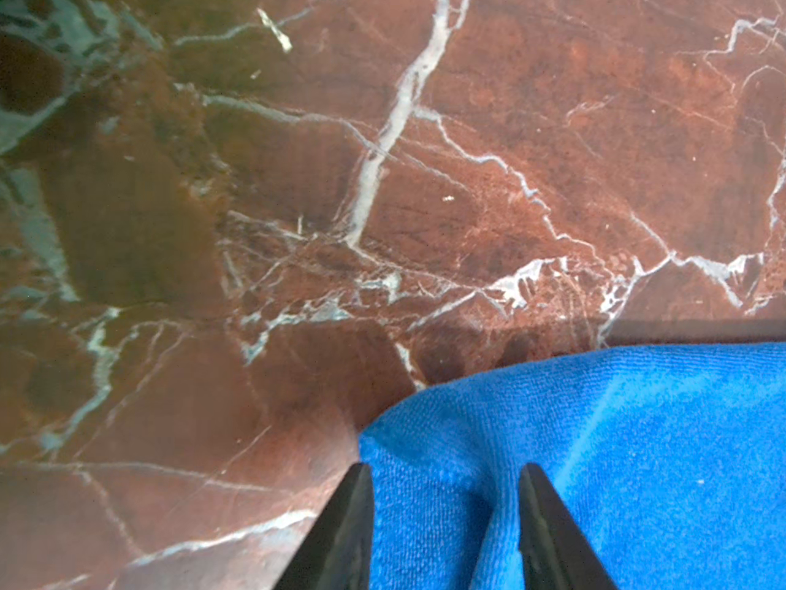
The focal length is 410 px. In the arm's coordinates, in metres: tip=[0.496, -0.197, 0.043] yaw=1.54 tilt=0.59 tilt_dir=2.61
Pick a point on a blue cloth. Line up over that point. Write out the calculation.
Blue cloth: at (774, 481)
Spot straight below the gripper: (420, 455)
Gap right in the picture ≈ 0.144 m
Gap up in the picture ≈ -0.031 m
Picture right, in the arm's axes = (cos(yaw), sin(yaw)) = (cos(1.54), sin(1.54)) = (0.031, 1.000)
Picture up, in the arm's axes = (-sin(yaw), cos(yaw)) = (-1.000, 0.031)
Move = gap right × picture right + gap up × picture up = 0.144 × (0.031, 1.000) + (-0.031) × (-1.000, 0.031) = (0.035, 0.143) m
Target = tip + move = (0.496, -0.197) + (0.035, 0.143) = (0.531, -0.054) m
Distance to move = √(0.035² + 0.143²) = 0.147 m
Lined up before the move (within 0.02 m)? 0.147 ≥ 0.02, so no
